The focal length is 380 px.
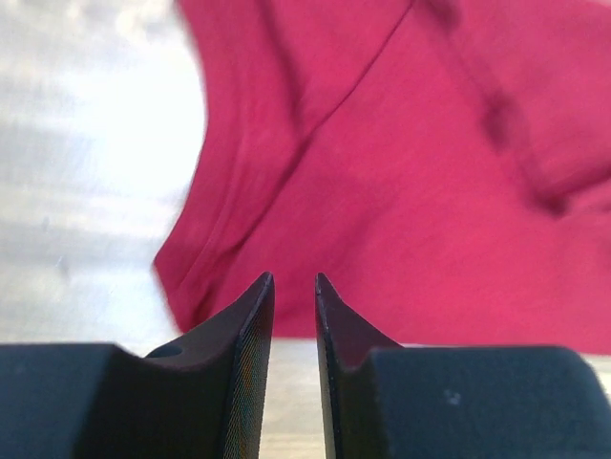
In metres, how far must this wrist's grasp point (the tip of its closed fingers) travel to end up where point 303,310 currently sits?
0.08

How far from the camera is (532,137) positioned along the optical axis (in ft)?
0.80

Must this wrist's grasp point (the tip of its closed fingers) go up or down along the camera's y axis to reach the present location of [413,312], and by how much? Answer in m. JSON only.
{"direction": "down", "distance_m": 0.032}

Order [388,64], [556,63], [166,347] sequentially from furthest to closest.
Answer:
1. [556,63]
2. [388,64]
3. [166,347]

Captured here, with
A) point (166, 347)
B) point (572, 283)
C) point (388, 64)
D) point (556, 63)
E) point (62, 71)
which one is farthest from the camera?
point (572, 283)

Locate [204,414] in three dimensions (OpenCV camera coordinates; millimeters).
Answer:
(-15, 27, 55)

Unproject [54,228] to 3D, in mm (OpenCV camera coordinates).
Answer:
(-133, -3, 195)

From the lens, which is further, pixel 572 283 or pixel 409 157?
pixel 572 283

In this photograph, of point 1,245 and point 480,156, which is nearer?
point 1,245

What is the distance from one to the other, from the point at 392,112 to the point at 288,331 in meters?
0.14

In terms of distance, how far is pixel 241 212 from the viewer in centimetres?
21.0

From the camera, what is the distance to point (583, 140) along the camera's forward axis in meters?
0.25

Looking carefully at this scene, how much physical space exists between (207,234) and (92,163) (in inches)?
2.75

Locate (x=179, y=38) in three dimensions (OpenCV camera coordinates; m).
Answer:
(-0.068, -0.103, 0.195)

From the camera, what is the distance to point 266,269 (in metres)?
0.22

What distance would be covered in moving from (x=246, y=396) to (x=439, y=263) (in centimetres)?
19.1

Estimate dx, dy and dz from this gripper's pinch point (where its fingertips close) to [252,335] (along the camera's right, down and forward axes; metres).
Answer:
(-0.007, 0.006, -0.058)

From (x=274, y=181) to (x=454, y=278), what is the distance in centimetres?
13.4

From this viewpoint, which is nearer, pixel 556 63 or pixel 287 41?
pixel 287 41

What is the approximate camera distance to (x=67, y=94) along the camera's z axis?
188 mm

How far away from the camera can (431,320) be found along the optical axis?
244 mm

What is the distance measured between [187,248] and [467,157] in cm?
17.9

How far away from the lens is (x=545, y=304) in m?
0.26

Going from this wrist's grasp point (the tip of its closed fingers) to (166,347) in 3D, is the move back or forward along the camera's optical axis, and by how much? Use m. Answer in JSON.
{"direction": "back", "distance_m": 0.072}

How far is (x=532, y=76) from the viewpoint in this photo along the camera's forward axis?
0.24 meters

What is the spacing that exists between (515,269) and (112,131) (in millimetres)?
262

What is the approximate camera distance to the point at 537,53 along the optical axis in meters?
0.24
